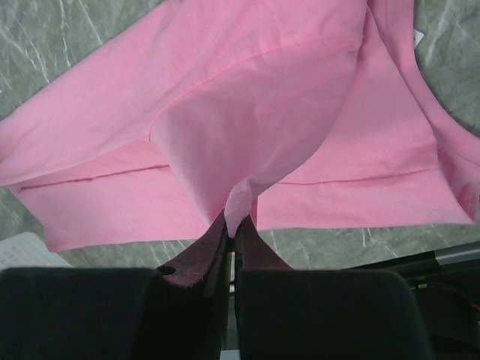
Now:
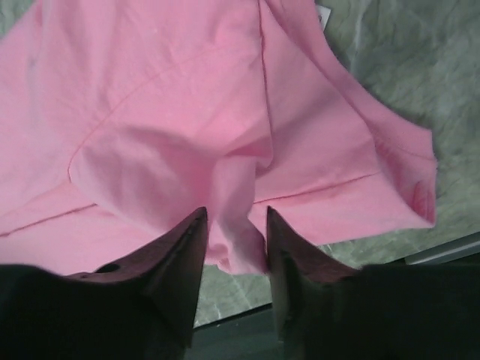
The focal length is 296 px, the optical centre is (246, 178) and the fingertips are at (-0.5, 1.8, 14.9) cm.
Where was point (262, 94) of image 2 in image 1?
[344, 83]
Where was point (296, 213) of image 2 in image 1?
[354, 196]
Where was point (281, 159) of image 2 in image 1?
[347, 147]
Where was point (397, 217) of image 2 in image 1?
[444, 210]
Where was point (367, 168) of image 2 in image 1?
[427, 164]
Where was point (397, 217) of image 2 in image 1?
[445, 210]
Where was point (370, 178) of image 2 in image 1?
[429, 173]
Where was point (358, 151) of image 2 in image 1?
[420, 150]
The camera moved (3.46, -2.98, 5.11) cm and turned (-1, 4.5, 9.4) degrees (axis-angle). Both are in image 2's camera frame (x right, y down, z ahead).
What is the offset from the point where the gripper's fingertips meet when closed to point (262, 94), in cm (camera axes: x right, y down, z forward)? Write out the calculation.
Match in image 1: (344, 83)
Lens distortion: small
With the camera's turn undone = (344, 83) rotated by (1, -4.5, -9.4) degrees = (303, 67)
Disparity in x = 303 - 262 = 41 px
Pixels from centre = 303 - 246 = 57 px
Depth = (focal length * move right - pixels from centre * move ahead) / disparity = (296 * 3.46 - 57 * 5.11) / 41 = (1024.16 - 291.27) / 41 = 732.89 / 41 = 17.9 cm
Right of the camera = (x - centre x) * depth / focal length = (262 - 246) * 17.9 / 296 = 1.0 cm
Down from the camera = (y - centre y) * depth / focal length = (94 - 178) * 17.9 / 296 = -5.1 cm
Offset = (right, down, depth) - fingertips = (1.0, -5.1, 17.9) - (-0.5, 1.8, 14.9) = (1.5, -6.9, 3.0) cm
Between the fingers? no
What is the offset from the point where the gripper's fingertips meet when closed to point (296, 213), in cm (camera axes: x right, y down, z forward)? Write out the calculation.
Match in image 1: (354, 196)
Lens distortion: small
With the camera's turn undone = (354, 196) rotated by (1, -4.5, -9.4) degrees = (329, 175)
Disparity in y = 175 - 213 = -38 px
Pixels from centre = 175 - 178 = -3 px
Depth = (focal length * move down - pixels from centre * move ahead) / disparity = (296 * (-2.98) - (-3) * 5.11) / (-38) = (-882.08 - (-15.33)) / (-38) = -866.75 / (-38) = 22.8 cm
Right of the camera = (x - centre x) * depth / focal length = (296 - 246) * 22.8 / 296 = 3.9 cm
Down from the camera = (y - centre y) * depth / focal length = (213 - 178) * 22.8 / 296 = 2.7 cm
Offset = (right, down, depth) - fingertips = (3.9, 2.7, 22.8) - (-0.5, 1.8, 14.9) = (4.4, 0.9, 7.9) cm
Between the fingers? no
